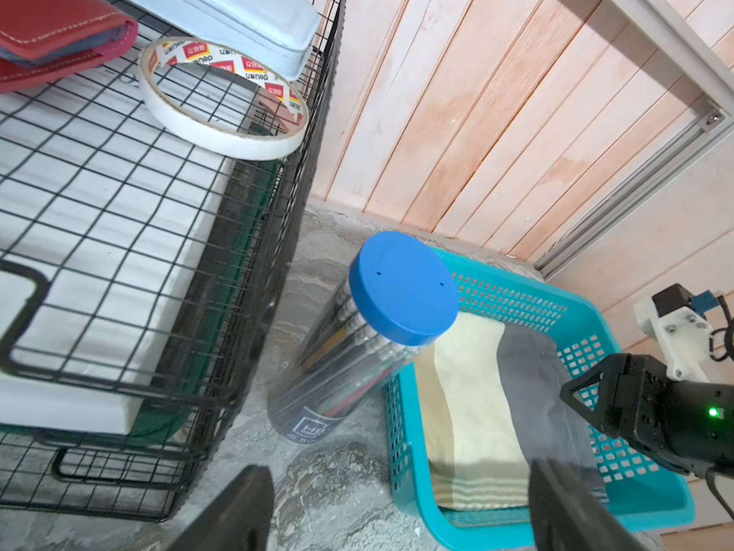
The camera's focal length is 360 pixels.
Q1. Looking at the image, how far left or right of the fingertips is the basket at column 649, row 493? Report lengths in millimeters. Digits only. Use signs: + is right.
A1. +275

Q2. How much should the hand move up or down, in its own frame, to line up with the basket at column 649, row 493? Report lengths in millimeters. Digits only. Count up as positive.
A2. -300

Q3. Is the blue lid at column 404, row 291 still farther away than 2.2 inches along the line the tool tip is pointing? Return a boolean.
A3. true

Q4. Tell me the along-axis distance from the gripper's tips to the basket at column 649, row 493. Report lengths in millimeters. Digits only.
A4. 186

